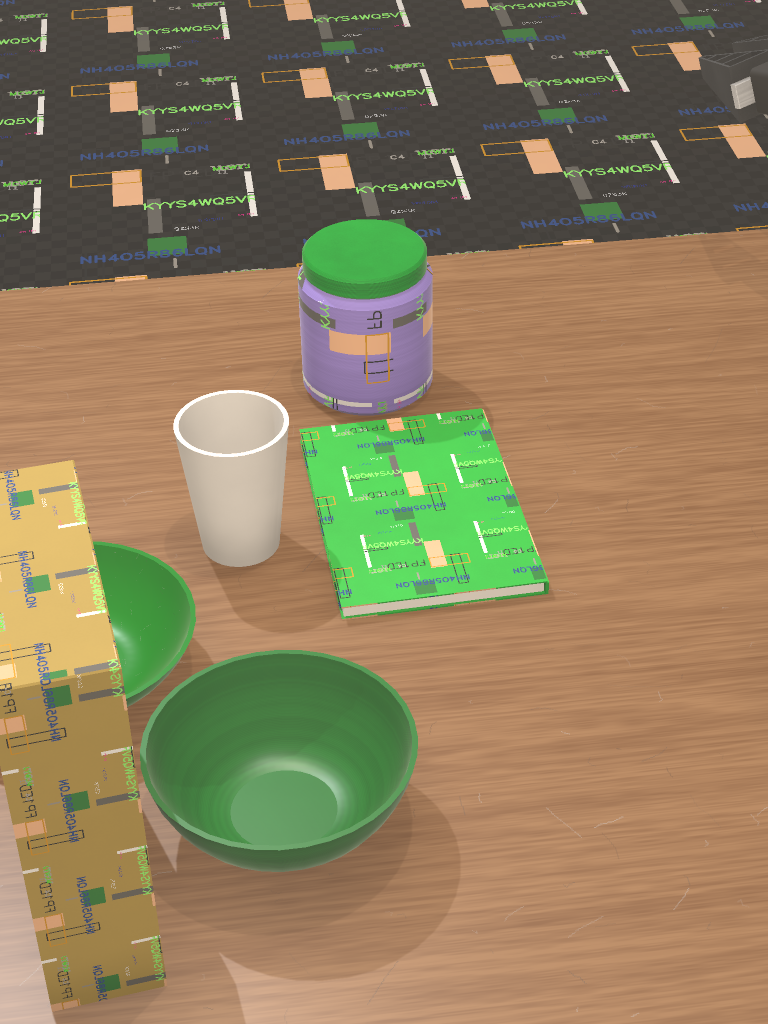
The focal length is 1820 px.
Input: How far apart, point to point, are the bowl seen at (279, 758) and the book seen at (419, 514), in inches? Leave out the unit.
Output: 8.5
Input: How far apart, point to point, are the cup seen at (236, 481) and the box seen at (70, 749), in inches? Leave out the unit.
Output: 12.8
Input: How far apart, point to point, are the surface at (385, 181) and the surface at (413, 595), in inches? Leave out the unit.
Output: 72.9
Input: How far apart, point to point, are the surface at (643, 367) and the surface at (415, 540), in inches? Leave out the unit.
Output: 10.1
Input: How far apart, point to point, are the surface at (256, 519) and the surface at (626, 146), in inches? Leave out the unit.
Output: 77.8
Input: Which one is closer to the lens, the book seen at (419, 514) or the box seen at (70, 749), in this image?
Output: box
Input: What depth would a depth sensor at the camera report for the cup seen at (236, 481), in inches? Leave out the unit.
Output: 41.5
